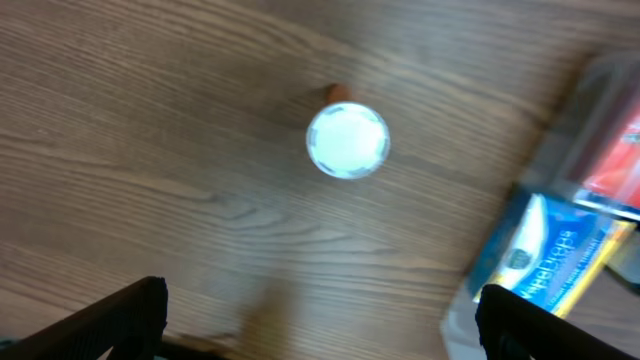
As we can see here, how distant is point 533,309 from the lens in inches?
2.95

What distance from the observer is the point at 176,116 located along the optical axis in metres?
0.278

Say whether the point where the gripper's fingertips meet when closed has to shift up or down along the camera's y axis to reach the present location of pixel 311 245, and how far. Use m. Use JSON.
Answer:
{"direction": "down", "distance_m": 0.029}

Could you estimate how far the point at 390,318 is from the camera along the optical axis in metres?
0.346

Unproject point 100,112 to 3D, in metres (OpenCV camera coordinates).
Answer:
(-0.192, -0.060, 0.280)

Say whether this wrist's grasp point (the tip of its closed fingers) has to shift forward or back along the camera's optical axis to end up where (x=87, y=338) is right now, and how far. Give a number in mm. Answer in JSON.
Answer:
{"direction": "back", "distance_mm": 31}

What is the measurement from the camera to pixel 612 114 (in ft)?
0.682

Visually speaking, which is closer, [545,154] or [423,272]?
[545,154]

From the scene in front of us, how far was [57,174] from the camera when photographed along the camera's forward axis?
0.995 ft

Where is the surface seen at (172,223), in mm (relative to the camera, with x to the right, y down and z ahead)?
(-146, 41, 317)

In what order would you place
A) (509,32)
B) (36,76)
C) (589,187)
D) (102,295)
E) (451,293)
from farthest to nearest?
(102,295)
(451,293)
(36,76)
(509,32)
(589,187)

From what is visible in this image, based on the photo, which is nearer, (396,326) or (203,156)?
(203,156)

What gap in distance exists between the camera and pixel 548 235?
26.2cm

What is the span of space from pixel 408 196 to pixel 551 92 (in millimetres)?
140

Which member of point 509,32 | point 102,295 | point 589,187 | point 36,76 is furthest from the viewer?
point 102,295

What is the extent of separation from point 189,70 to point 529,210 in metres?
0.297

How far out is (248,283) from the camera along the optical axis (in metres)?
0.338

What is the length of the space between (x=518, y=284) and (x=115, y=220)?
1.245ft

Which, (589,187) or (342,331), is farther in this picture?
(342,331)

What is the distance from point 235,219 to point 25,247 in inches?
9.04

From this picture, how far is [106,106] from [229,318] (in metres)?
0.245

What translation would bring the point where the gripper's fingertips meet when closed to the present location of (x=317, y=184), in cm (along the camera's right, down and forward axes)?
(-0.3, -3.1, 19.9)

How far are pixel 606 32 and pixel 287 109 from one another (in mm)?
247

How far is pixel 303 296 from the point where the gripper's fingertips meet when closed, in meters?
0.262

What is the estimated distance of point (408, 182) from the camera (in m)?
0.290

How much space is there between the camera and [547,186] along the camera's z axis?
27.5 cm

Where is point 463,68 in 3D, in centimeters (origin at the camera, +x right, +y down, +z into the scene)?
(11.1, -8.8, 25.3)
